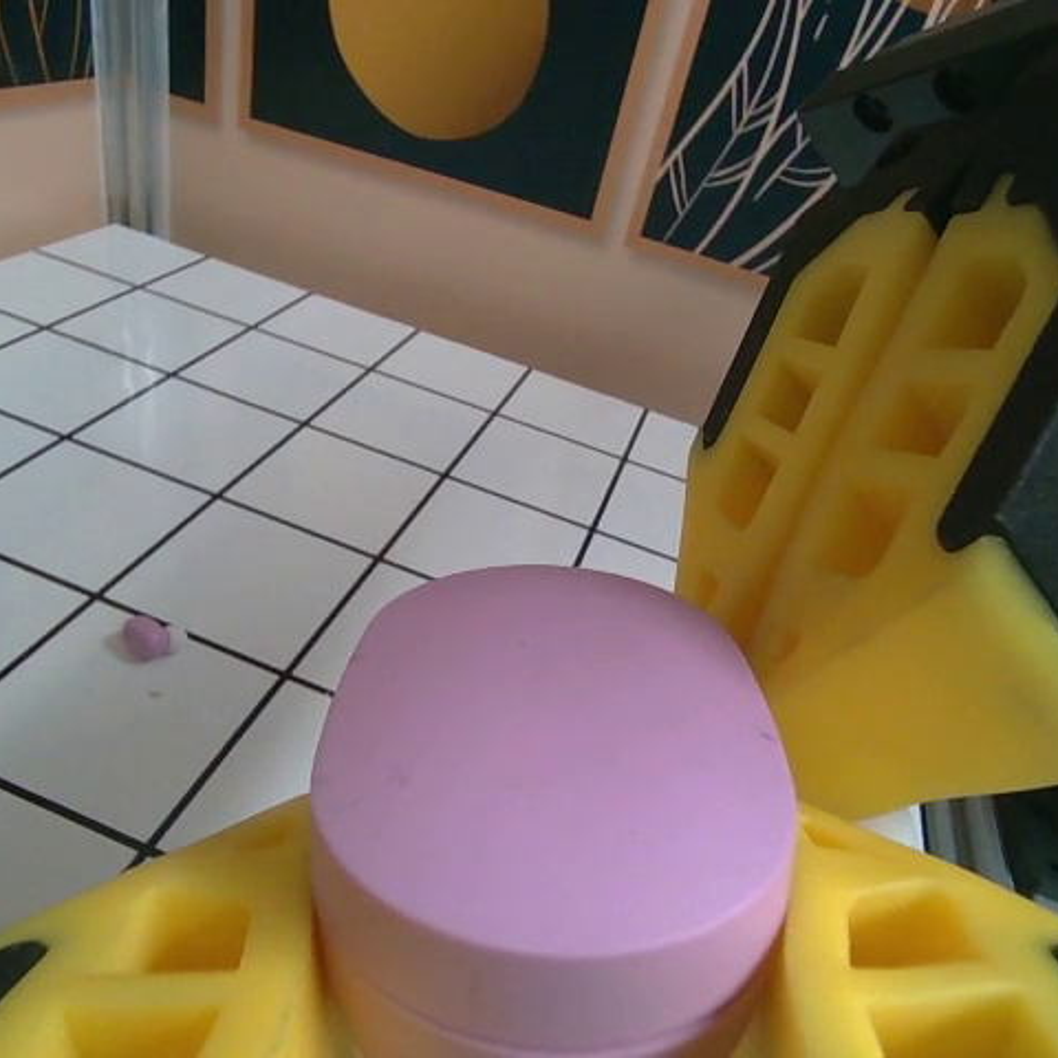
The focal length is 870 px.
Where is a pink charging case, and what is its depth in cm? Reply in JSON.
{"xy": [554, 803], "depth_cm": 6.7}
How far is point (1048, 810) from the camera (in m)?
0.419
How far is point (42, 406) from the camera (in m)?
0.521
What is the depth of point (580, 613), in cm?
8.8
